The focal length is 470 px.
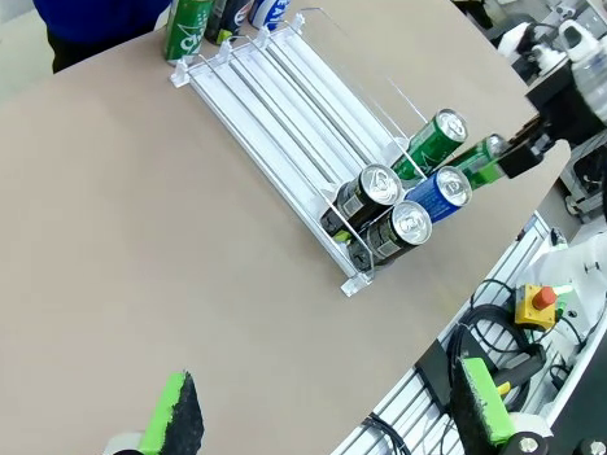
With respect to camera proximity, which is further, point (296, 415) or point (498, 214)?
point (498, 214)

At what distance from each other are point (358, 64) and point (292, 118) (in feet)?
0.632

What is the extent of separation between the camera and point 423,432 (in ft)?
2.355

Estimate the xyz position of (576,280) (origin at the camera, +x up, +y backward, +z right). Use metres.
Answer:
(-0.102, -0.835, 0.551)

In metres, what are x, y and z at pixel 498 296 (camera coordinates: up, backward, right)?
(-0.135, -0.884, 0.393)

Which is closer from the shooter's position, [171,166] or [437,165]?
[171,166]

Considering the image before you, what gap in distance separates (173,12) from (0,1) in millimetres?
1571

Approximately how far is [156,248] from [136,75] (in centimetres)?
24.8

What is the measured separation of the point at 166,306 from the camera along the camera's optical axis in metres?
0.499

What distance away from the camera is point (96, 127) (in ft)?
1.776

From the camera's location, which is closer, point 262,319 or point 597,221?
point 262,319

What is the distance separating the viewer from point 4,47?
142.0 cm

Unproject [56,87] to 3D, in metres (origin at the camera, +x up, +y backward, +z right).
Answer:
(0.187, -0.539, -0.321)

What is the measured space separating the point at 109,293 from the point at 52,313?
0.068m

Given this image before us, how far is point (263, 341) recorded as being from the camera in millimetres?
526

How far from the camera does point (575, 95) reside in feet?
1.331

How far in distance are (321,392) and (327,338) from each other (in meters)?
0.065

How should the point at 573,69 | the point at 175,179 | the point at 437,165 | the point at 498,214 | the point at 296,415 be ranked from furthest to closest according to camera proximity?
the point at 498,214 > the point at 437,165 > the point at 175,179 > the point at 296,415 > the point at 573,69

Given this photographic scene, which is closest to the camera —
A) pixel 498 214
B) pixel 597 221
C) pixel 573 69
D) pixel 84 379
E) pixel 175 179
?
pixel 573 69

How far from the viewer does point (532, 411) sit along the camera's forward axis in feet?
2.676

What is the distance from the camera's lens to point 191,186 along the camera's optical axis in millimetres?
562

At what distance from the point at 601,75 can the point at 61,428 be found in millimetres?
640

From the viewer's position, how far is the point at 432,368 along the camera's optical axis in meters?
0.755
